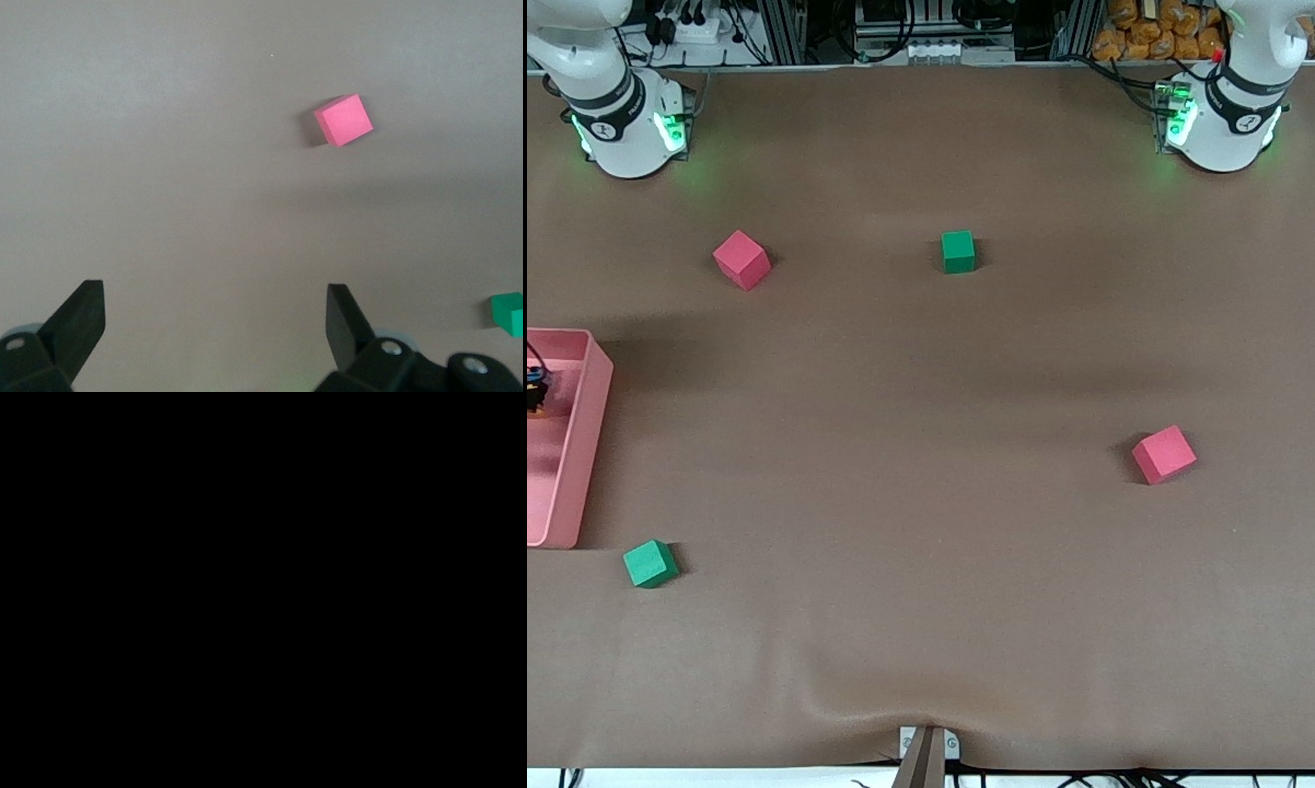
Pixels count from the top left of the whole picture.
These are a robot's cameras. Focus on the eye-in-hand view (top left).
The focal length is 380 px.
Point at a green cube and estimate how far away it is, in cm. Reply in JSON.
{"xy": [516, 314], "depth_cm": 62.7}
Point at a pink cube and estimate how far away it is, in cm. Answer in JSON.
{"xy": [344, 119], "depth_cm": 56.5}
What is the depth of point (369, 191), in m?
0.643
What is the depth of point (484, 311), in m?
0.678
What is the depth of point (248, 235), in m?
0.656
